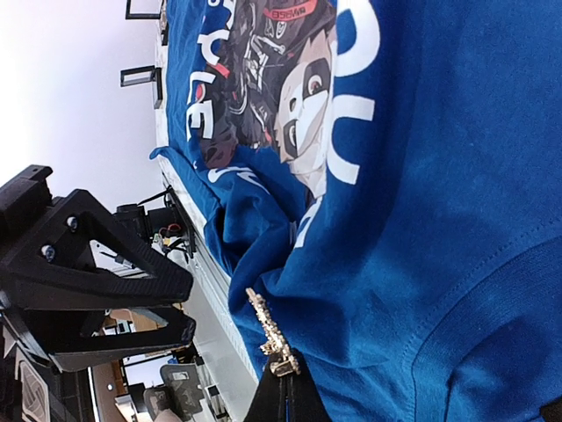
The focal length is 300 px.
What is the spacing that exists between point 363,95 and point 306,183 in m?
0.07

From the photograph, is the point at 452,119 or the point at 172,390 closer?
the point at 452,119

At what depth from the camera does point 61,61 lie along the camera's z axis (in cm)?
48.4

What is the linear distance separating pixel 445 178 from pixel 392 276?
0.146 feet

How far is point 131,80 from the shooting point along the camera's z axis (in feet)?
1.68

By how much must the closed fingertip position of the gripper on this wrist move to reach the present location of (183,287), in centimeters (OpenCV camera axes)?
(-4.2, -2.0, 2.4)

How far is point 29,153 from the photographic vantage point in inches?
20.52

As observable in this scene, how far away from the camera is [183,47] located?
328mm

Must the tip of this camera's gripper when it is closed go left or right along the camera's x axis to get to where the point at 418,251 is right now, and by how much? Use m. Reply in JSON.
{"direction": "right", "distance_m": 0.048}

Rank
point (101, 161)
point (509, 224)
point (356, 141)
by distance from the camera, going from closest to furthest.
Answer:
1. point (509, 224)
2. point (356, 141)
3. point (101, 161)

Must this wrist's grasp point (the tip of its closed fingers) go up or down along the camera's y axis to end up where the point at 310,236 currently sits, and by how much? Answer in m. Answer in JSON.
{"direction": "up", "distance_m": 0.042}

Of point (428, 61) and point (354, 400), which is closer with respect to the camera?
point (428, 61)

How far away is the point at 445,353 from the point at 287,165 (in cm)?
12.5

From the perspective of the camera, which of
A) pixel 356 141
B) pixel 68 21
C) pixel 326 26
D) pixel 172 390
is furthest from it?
pixel 172 390

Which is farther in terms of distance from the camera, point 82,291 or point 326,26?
point 326,26

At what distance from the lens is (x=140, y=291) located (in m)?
0.11

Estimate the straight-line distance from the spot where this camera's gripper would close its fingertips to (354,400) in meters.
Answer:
0.07

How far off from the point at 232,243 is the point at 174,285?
3.73 inches

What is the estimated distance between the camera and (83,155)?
0.60 meters

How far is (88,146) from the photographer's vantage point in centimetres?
60.3

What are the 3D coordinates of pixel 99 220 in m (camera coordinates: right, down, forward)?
(-0.086, 0.005, 0.124)

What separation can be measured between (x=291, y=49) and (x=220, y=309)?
1.284ft

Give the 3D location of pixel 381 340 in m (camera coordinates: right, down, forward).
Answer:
(0.041, 0.055, 0.113)

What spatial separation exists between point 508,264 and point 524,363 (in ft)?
0.11

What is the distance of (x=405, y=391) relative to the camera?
0.11 metres

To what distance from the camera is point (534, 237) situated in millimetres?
63

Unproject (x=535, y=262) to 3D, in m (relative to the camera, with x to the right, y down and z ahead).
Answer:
(0.072, 0.015, 0.063)
